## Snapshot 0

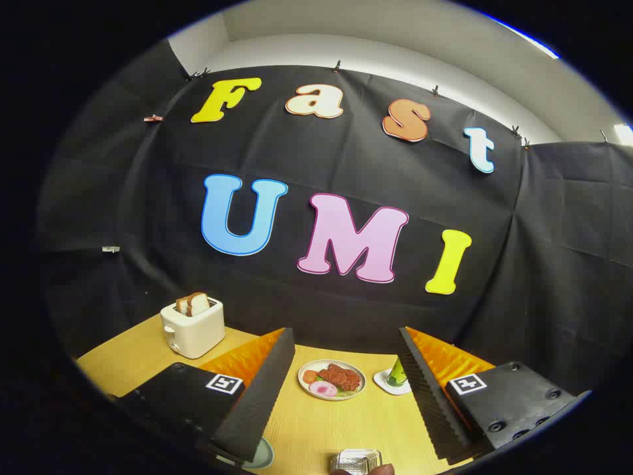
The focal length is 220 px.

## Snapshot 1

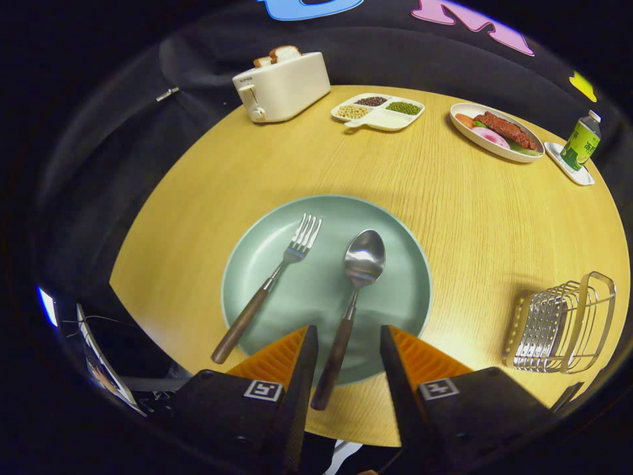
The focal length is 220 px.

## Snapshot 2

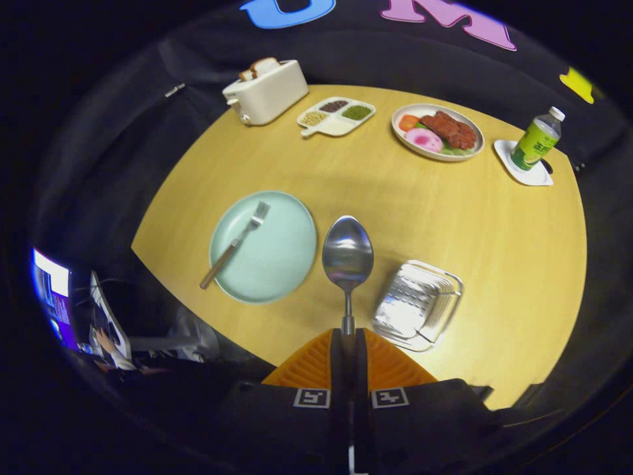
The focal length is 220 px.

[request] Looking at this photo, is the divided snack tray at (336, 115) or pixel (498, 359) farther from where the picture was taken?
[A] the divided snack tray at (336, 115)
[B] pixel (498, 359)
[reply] [A]
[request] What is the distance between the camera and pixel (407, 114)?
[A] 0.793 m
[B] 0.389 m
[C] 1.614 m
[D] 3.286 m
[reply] [B]
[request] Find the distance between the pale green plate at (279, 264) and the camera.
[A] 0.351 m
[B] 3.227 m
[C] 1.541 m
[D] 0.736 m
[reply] [A]
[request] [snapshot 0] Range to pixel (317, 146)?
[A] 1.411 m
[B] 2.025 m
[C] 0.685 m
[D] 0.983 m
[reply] [C]
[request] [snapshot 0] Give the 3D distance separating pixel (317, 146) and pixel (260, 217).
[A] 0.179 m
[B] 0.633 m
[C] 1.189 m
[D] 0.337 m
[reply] [D]
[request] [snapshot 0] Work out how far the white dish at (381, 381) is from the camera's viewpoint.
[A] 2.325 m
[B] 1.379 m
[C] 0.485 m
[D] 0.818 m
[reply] [C]
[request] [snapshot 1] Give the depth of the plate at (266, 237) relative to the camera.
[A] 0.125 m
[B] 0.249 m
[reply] [B]
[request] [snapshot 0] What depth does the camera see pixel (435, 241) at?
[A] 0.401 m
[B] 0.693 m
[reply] [B]
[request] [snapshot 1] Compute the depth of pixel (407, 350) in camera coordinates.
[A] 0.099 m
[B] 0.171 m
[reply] [A]
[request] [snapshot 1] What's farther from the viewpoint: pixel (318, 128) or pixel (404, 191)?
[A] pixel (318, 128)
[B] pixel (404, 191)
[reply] [A]
